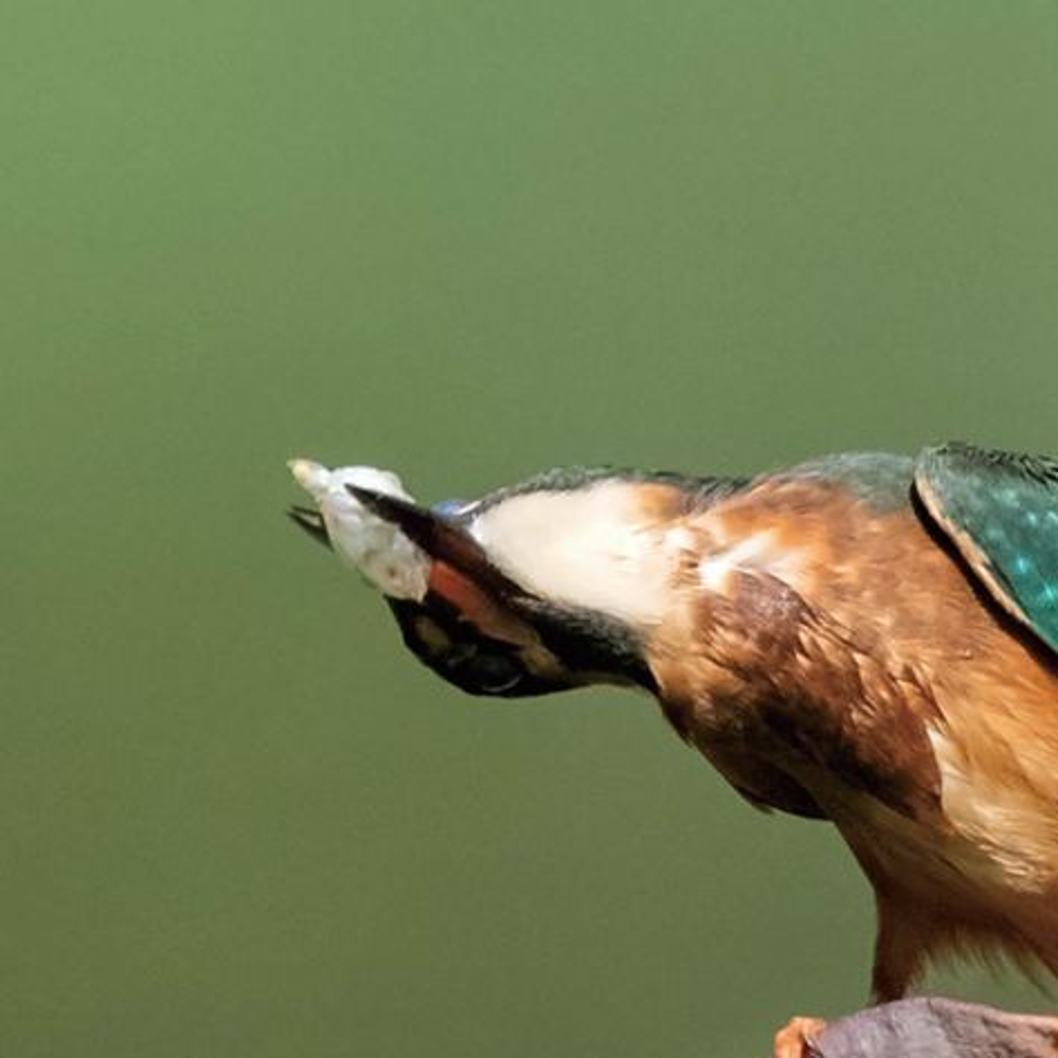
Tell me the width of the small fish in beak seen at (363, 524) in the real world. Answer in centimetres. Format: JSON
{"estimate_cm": 1.0}
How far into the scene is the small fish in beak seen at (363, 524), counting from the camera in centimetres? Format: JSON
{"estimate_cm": 38.5}
